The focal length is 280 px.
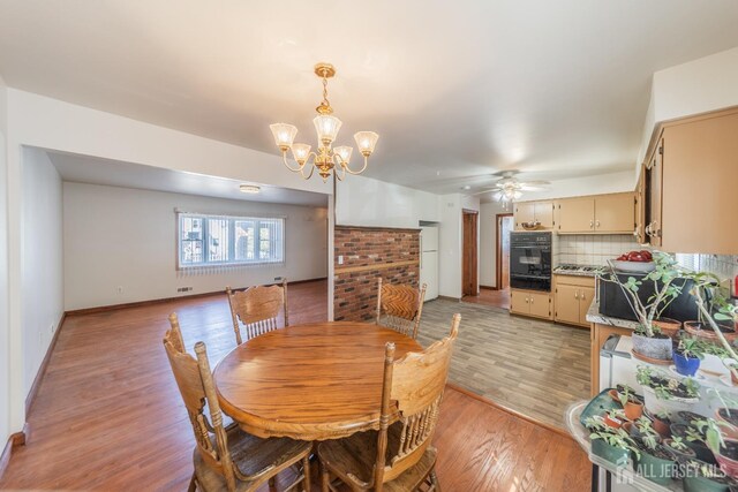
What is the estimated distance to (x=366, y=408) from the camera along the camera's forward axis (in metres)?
1.10

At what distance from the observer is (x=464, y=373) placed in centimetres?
280

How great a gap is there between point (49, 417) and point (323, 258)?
20.8 ft

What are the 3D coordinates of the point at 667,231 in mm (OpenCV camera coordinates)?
(1717, -86, 1598)

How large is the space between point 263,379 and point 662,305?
2.49 m

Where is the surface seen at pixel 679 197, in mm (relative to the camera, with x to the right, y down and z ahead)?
(1742, -272, 1555)

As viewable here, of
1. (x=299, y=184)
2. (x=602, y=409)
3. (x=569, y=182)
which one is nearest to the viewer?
(x=602, y=409)

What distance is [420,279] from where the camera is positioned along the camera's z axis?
5.80m

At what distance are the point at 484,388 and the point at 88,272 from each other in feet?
21.3

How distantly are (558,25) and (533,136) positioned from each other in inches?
62.3

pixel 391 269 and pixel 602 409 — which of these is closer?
pixel 602 409

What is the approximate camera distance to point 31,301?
243 cm

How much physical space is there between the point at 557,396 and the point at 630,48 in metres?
2.54

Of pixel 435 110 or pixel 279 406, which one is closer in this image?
pixel 279 406

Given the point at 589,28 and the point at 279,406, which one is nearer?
the point at 279,406

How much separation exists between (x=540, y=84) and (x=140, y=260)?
6.76 m

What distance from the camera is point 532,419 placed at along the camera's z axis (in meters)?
2.09

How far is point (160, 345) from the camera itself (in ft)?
11.9

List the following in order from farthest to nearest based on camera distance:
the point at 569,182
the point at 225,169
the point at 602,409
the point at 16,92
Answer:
the point at 569,182
the point at 225,169
the point at 16,92
the point at 602,409

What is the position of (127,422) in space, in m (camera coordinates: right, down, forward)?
(-1.82, 1.33, 2.09)

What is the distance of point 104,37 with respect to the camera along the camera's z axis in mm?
1382

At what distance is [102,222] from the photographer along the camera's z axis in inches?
197

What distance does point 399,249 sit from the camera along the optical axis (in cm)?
512
